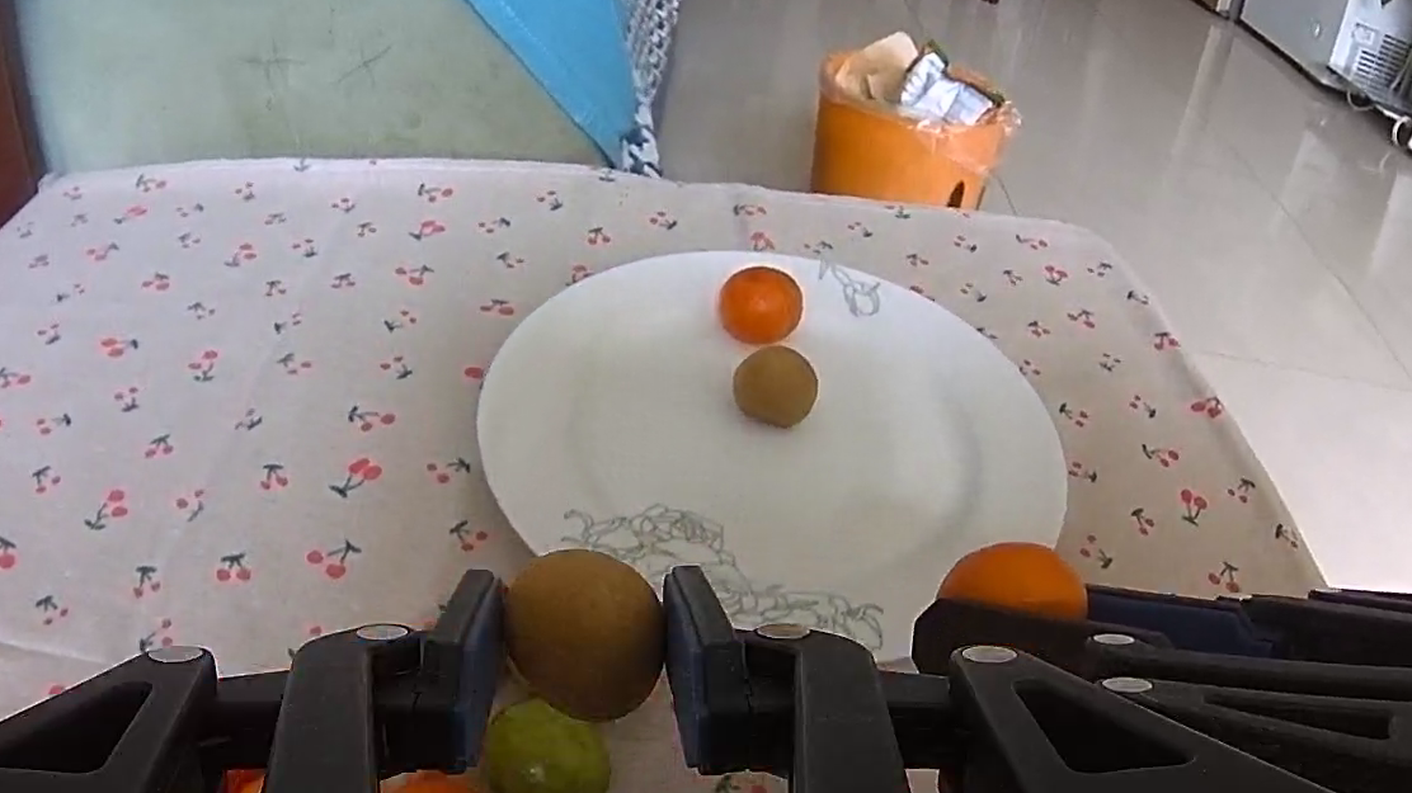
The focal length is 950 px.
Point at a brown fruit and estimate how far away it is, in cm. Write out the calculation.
Pixel: (586, 623)
Edges: (584, 550), (584, 720)
Apparent span = 720 - 550 = 170 px
Actual span ≈ 2.7 cm
Distance = focal length · actual span / apparent span = 950 · 2.7 / 170 = 15.1 cm
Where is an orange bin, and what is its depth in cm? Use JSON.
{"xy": [875, 152], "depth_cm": 81.3}
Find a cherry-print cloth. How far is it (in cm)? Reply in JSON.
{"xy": [191, 405], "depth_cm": 32.4}
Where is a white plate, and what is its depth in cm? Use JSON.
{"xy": [613, 439], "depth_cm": 32.0}
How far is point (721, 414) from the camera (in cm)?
33.4
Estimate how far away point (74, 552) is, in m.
0.265
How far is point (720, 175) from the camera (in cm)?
120.4
